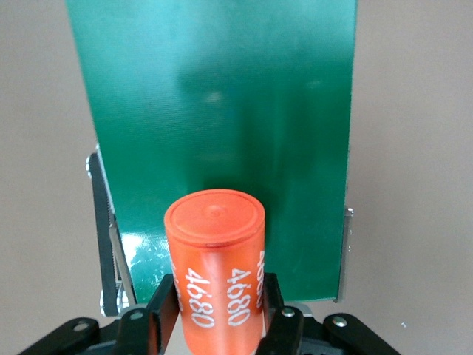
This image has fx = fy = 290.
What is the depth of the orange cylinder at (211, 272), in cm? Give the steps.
Physical size ≈ 4.1 cm
Endpoints: (173, 272), (263, 272)
Apparent size = 263 - 173 = 90 px
Distance = focal length · physical size / apparent size = 290 · 4.1 / 90 = 13.2 cm
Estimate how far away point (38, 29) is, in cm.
21.0
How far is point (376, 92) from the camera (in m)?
0.226
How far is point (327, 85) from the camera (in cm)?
15.5
